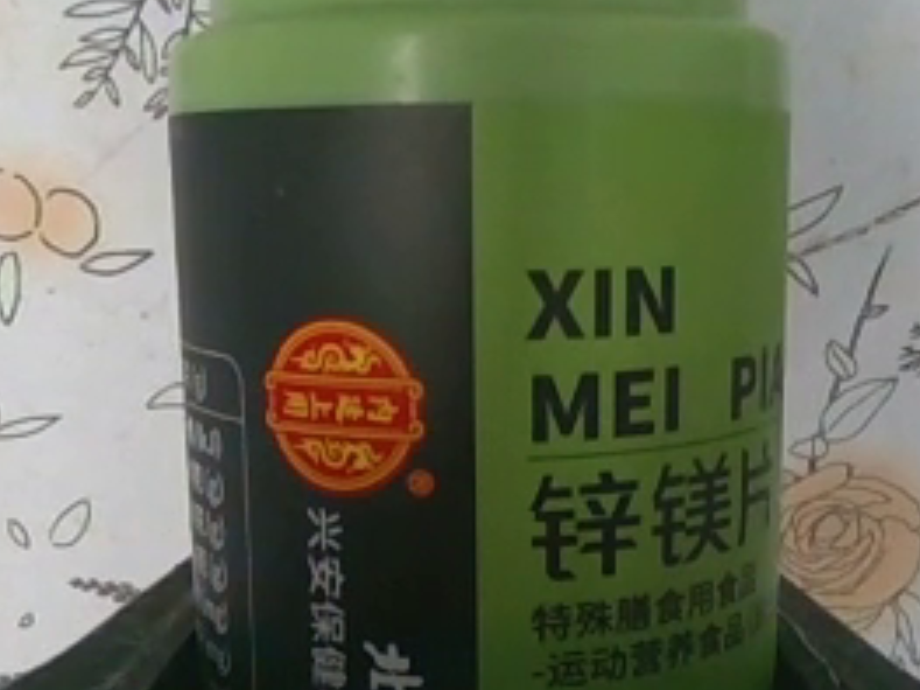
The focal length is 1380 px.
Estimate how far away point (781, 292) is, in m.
0.105
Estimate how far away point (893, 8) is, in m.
0.154
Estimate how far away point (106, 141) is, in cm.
16.6
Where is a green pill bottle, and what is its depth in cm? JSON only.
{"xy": [480, 110], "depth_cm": 8.7}
